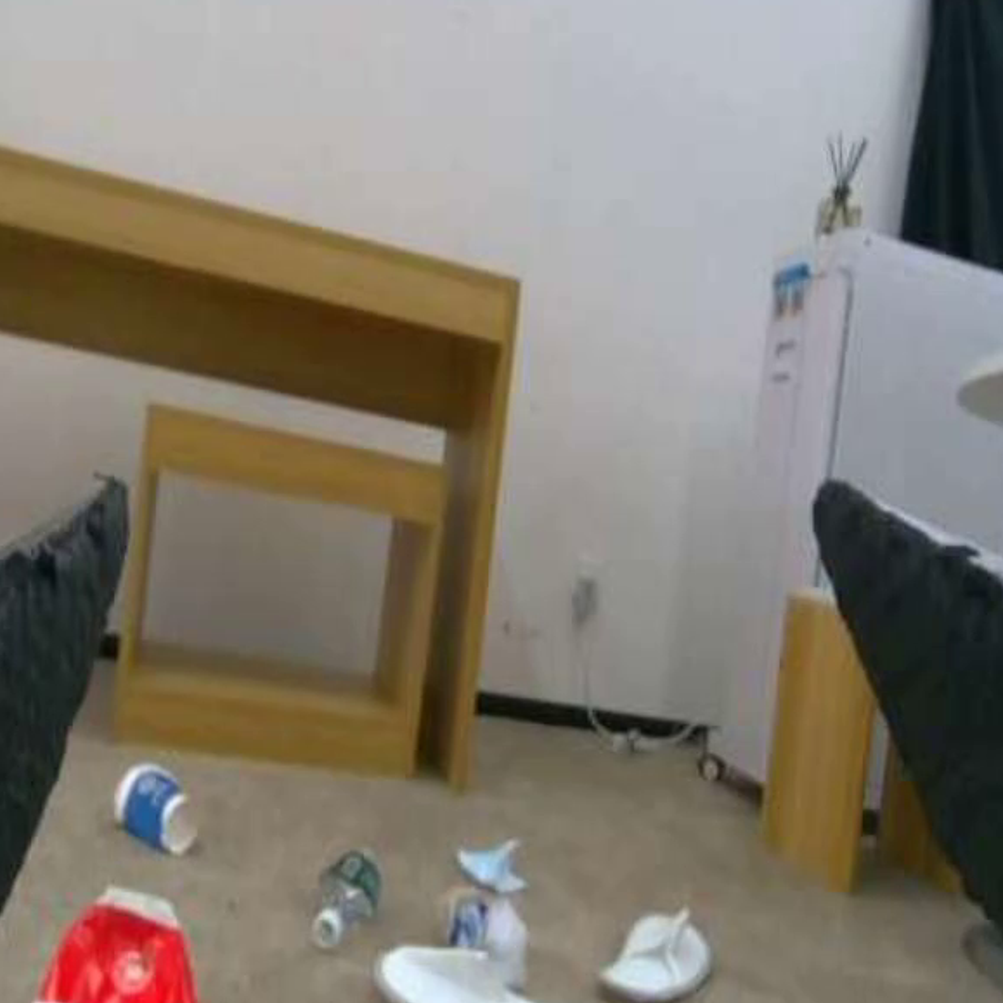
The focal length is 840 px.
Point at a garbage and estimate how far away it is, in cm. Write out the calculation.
Position in the image: (120, 983)
Edge pixels: (50, 962), (192, 970)
Apparent span = √((192 - 50)² + (970 - 962)²) = 142 px
Physical span ≈ 13.7 cm
Distance from the camera = focal length · physical span / apparent span = 840 · 13.7 / 142 = 81.0 cm
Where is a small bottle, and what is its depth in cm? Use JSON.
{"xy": [350, 887], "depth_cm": 111.5}
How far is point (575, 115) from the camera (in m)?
2.441
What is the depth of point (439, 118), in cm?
235.2
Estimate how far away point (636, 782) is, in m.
2.037
